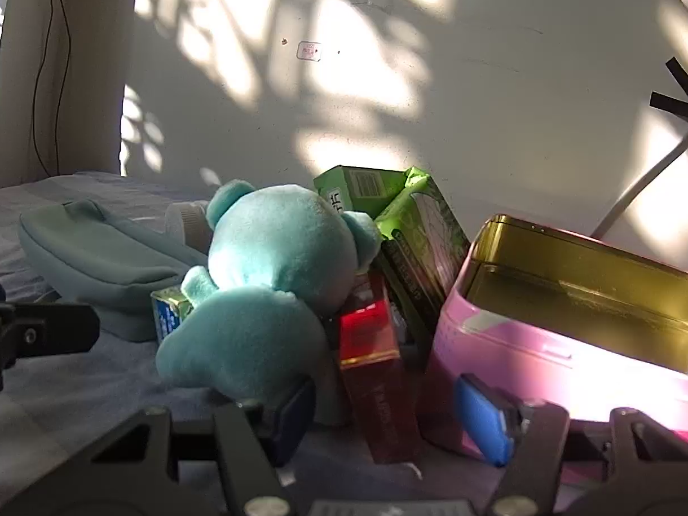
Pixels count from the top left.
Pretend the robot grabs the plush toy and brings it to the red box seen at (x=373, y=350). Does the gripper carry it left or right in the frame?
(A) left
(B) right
B
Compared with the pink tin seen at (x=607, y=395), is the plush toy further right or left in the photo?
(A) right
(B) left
B
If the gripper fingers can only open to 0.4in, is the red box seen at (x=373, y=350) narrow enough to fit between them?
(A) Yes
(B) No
B
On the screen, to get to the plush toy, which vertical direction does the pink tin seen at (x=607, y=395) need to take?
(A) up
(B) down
A
